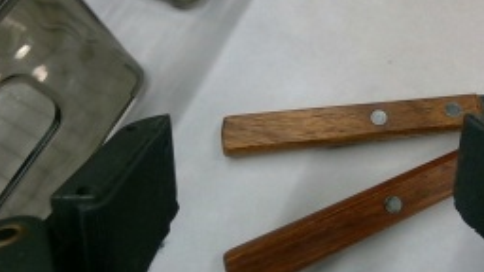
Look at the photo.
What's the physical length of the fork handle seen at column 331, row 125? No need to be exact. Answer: 10 centimeters
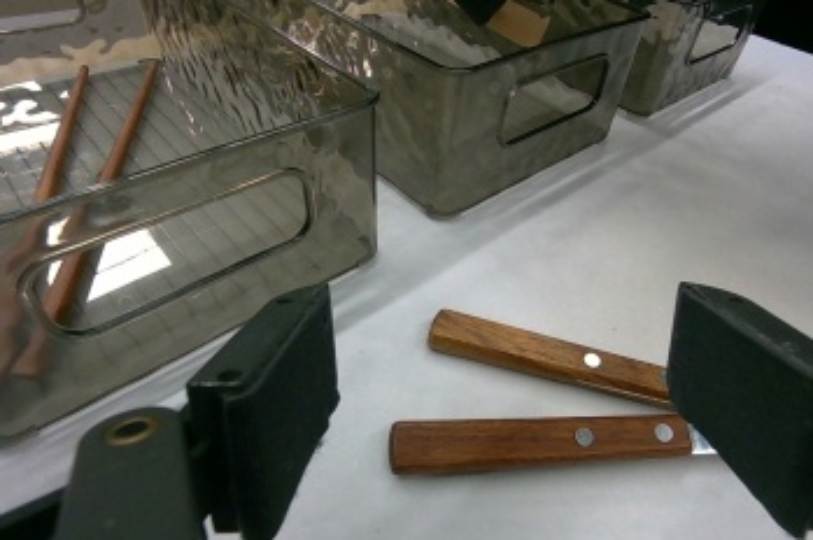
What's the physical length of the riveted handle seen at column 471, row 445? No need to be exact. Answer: 10 centimeters
